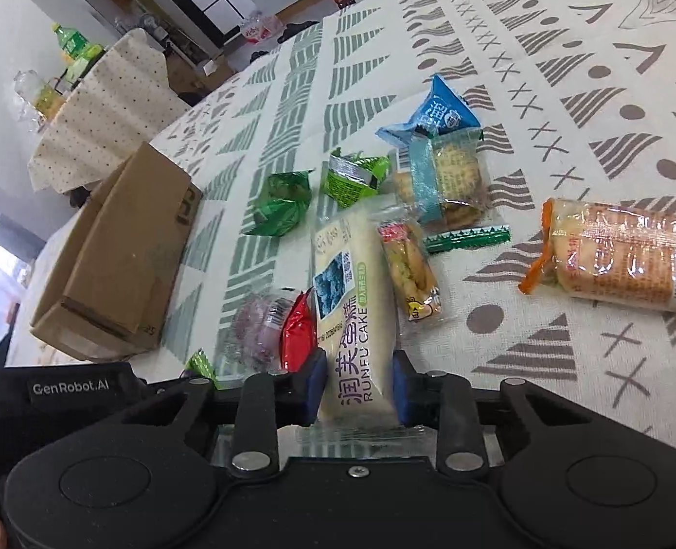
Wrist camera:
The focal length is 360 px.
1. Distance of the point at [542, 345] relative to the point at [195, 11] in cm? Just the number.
363.0
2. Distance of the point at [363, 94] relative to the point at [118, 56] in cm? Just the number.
89.7
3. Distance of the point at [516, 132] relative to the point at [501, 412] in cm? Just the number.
18.1
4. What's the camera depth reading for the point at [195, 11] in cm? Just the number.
245.8
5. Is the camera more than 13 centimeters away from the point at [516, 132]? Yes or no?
Yes.
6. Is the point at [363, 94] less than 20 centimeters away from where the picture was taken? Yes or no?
No.
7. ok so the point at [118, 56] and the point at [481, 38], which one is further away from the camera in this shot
point at [118, 56]
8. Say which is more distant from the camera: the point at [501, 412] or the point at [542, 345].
point at [542, 345]
